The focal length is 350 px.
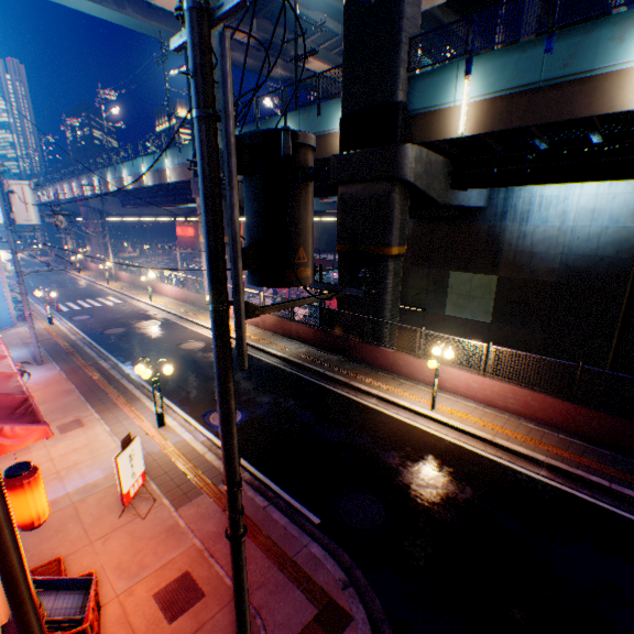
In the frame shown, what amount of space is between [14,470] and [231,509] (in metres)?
3.28

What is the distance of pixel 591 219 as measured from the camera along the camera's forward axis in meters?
18.4

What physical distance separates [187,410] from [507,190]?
20.6m

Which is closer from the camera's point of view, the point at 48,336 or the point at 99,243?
the point at 48,336

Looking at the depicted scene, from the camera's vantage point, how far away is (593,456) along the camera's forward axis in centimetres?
992

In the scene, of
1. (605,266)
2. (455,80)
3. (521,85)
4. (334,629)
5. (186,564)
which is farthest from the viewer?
(605,266)

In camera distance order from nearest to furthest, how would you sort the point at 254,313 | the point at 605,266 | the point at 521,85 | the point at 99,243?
the point at 254,313 < the point at 521,85 < the point at 605,266 < the point at 99,243

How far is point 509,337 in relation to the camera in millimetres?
22150

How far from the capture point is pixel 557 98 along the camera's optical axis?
1155 centimetres

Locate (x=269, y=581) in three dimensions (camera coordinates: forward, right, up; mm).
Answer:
(6298, -881, -4835)

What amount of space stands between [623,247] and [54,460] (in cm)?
2491

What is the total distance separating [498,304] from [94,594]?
23.0 metres

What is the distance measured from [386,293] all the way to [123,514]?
42.6 feet

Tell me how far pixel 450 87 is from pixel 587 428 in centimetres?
1270

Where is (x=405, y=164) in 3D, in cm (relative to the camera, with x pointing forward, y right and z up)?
(1478, 364, 628)

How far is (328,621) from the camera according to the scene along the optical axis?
5682 mm

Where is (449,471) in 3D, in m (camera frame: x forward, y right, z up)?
(9.53, 3.58, -4.20)

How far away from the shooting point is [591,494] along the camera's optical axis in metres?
8.78

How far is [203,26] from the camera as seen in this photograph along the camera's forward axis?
305 centimetres

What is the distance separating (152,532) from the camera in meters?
7.27

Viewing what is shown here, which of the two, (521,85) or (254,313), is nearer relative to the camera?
(254,313)

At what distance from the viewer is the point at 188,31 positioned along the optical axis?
10.0ft

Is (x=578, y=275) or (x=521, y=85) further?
(x=578, y=275)
